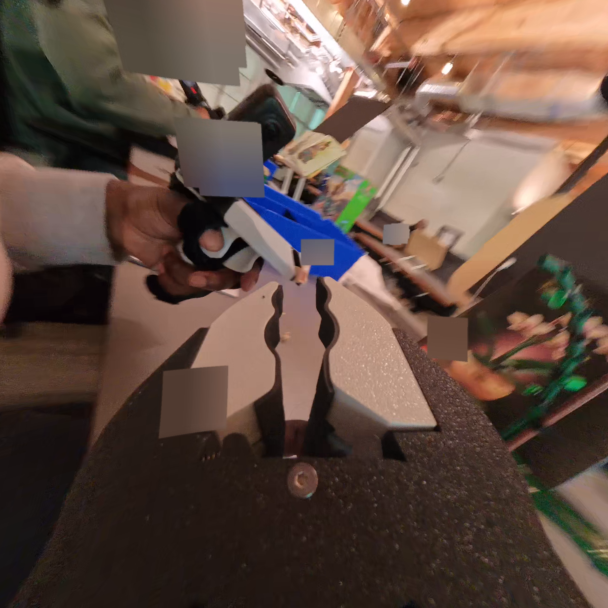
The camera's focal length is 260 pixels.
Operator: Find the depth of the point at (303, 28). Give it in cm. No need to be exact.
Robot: 464 centimetres
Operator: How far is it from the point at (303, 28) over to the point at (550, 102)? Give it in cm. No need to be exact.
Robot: 438 centimetres
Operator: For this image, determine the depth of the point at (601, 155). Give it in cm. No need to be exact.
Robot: 121 centimetres
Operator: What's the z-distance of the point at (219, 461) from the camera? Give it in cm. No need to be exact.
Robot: 5 centimetres
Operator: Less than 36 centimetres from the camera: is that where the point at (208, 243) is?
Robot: yes
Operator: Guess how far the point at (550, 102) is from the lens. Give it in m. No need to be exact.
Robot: 2.59 metres
